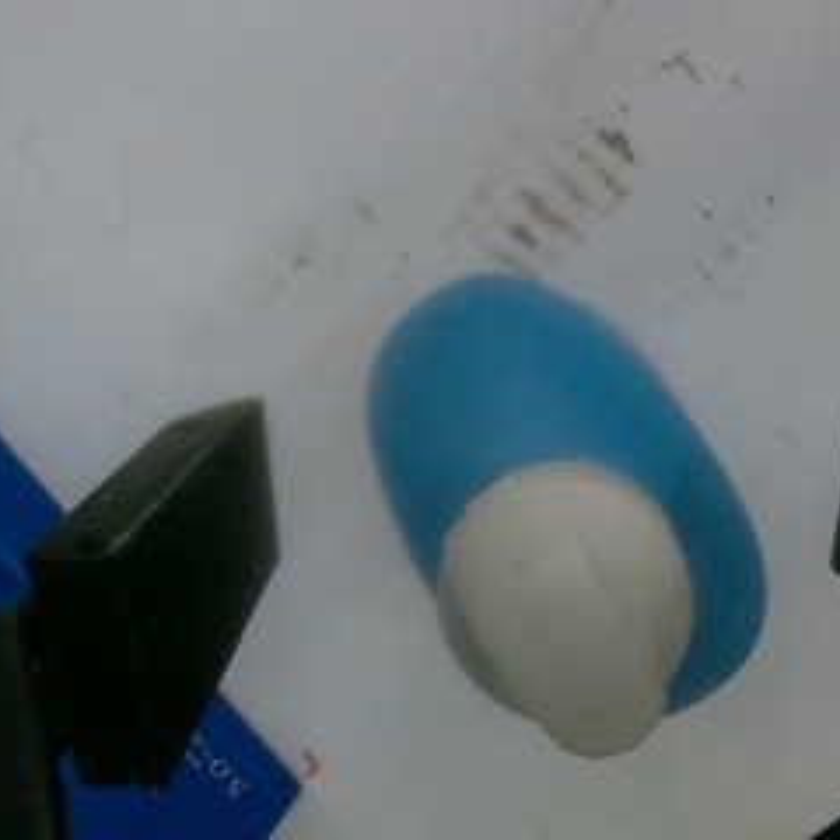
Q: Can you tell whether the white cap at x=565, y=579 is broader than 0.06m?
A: no
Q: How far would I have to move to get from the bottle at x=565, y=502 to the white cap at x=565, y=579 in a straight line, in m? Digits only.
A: 0.010
